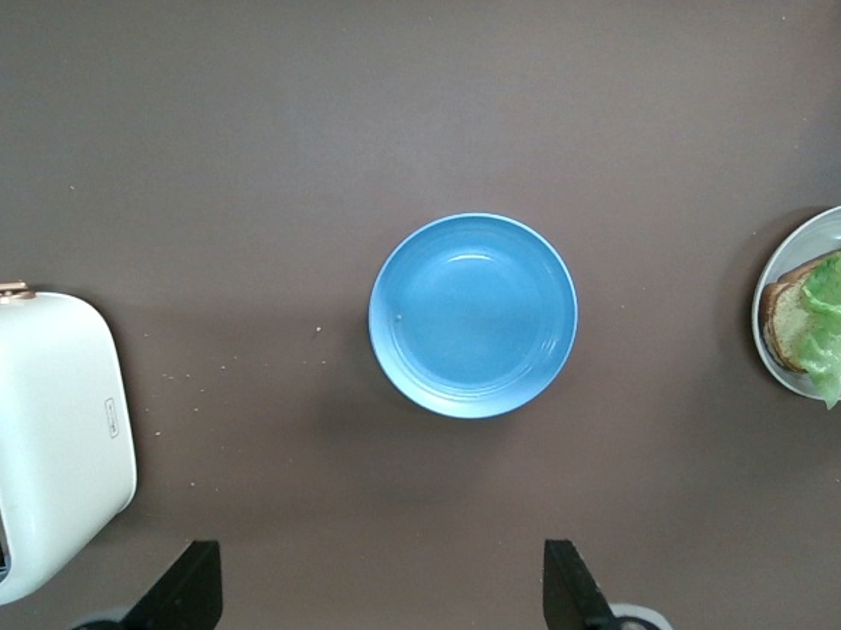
### What is the two-direction offset between the gripper axis and the blue plate located at (472, 300), in cm?
Aligning the claw with the blue plate located at (472, 300) in the tool frame takes 6.2 cm to the right and 7.3 cm up.

### Does the end effector have to travel left to line up with the toaster located at (44, 410)? True or false?
true

### Estimate depth: the toaster located at (44, 410). (in cm)
Relative to the camera, the toaster located at (44, 410) sits at a depth of 41.4 cm.

### Tell me the distance between the camera and the blue plate located at (472, 300). (in cm)
Relative to the camera, the blue plate located at (472, 300) sits at a depth of 53.2 cm.

